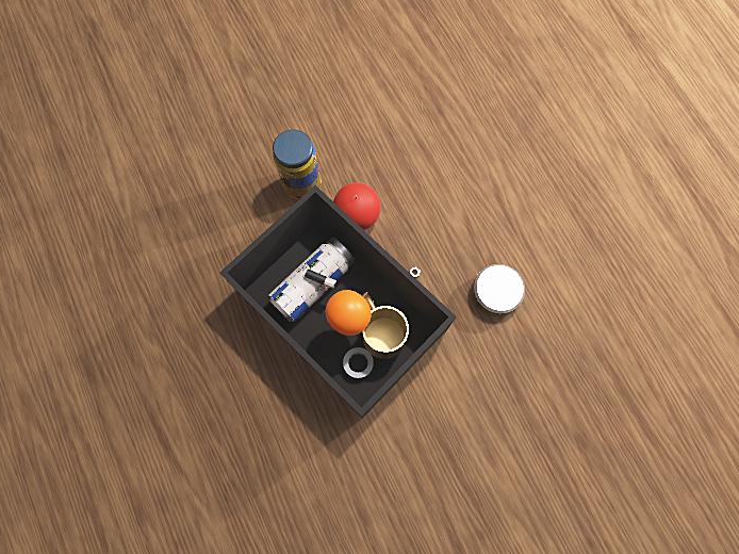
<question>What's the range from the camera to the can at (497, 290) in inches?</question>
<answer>37.1 inches</answer>
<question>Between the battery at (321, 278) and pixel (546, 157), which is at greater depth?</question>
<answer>pixel (546, 157)</answer>
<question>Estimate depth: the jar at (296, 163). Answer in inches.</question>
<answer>34.9 inches</answer>
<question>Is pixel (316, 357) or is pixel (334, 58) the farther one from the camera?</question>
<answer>pixel (334, 58)</answer>
